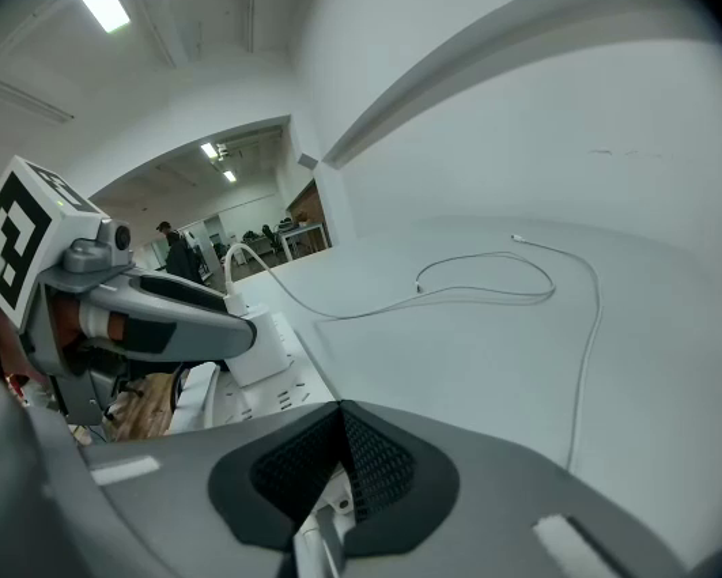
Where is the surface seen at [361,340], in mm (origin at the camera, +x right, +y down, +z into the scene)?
(0, 56, 216)

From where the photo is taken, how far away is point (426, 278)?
33.5 centimetres

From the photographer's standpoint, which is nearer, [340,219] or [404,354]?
[404,354]

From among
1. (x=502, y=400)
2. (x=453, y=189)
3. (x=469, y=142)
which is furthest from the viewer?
(x=453, y=189)

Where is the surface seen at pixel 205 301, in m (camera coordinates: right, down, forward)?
(-0.122, 0.008, 0.136)

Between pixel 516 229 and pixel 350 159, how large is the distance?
6.585 feet

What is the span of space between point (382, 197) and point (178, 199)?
19.744 feet

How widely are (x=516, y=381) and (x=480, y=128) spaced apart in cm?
109.3

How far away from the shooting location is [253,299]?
435 millimetres

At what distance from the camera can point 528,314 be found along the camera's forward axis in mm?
186

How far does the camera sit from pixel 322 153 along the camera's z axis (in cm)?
219.8

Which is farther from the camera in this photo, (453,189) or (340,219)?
(340,219)

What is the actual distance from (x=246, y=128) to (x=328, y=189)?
1334mm

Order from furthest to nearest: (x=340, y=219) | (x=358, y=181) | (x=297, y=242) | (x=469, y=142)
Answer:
(x=297, y=242) → (x=340, y=219) → (x=358, y=181) → (x=469, y=142)

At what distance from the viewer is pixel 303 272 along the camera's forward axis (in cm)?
54.9

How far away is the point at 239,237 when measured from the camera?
517.4 centimetres

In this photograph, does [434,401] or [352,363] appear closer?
[434,401]

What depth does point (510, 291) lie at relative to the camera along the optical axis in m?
0.237

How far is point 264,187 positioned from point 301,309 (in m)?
6.059

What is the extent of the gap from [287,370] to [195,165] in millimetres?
6428

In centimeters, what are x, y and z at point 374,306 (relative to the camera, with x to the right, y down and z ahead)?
(1.9, 2.4, 28.2)

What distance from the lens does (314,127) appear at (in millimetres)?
2111

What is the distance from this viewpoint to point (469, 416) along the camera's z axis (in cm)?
11.2
